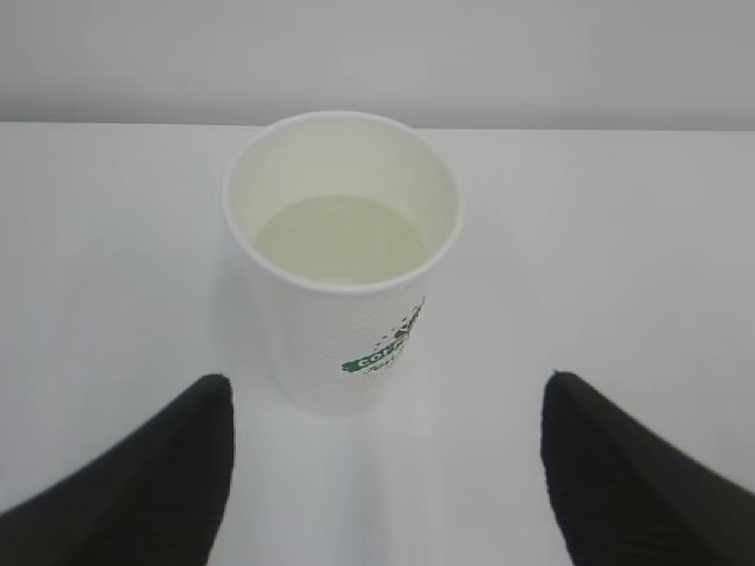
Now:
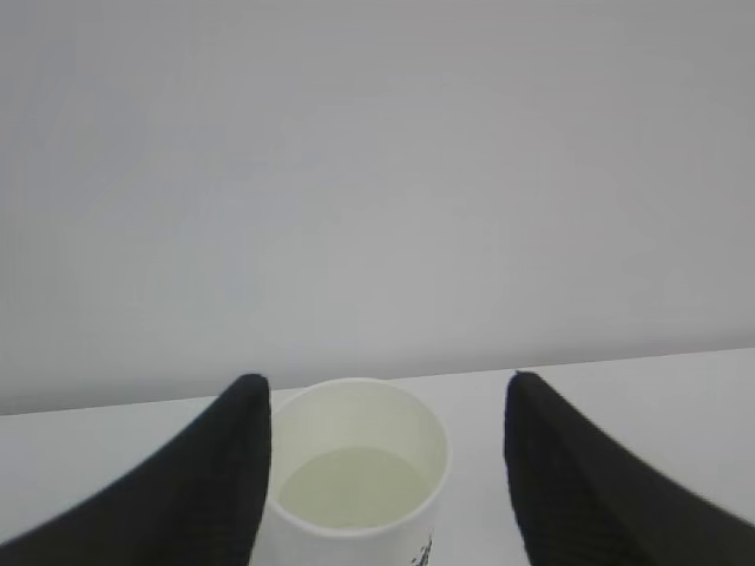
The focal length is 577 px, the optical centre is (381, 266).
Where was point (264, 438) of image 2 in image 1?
on the gripper
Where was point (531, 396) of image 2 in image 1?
on the gripper
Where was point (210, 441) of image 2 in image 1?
on the gripper
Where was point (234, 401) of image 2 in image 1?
on the gripper
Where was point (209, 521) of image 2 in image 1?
on the gripper
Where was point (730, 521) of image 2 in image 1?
on the gripper
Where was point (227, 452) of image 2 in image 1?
on the gripper
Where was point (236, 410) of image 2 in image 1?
on the gripper
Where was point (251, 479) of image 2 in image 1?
on the gripper
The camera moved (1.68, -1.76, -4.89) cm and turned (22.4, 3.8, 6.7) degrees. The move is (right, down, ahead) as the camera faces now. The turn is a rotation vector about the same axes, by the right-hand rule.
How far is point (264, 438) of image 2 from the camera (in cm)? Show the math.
Match in image 1: it moves with the camera, so can't triangulate
Depth by eye: about 11.2 cm
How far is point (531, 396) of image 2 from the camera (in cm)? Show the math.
Match in image 1: it moves with the camera, so can't triangulate
Depth by eye: about 10.5 cm
